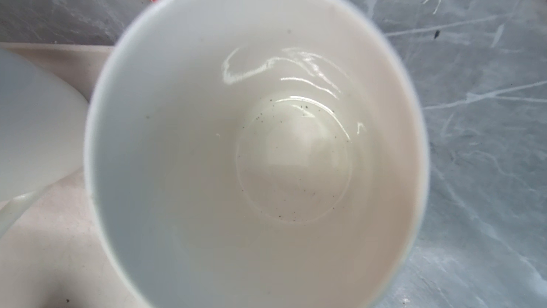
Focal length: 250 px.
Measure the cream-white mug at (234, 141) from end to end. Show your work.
Actual size ≈ 8.4 cm
Opposite edges: (118, 42), (392, 277)
Apparent size = sqrt((392 - 118)^2 + (277 - 42)^2) = 361 px
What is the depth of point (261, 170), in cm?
14.7
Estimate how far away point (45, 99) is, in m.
0.13
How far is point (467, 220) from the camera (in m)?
0.14
